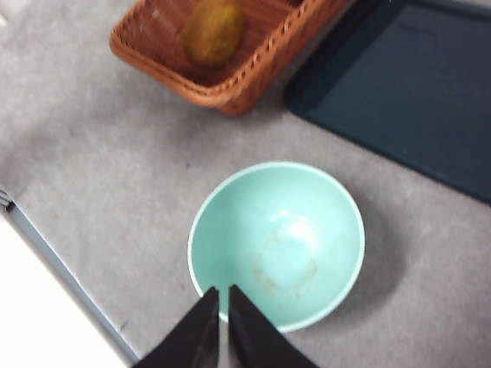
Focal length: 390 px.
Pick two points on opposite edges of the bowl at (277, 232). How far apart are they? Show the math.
True size ≈ 11.1 cm
Edges: (191, 227), (361, 261)
Size in the image = √((361 - 191)² + (261 - 227)²) = 173 px
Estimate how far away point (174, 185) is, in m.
0.378
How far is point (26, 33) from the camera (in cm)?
60.7
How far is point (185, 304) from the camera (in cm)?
32.2
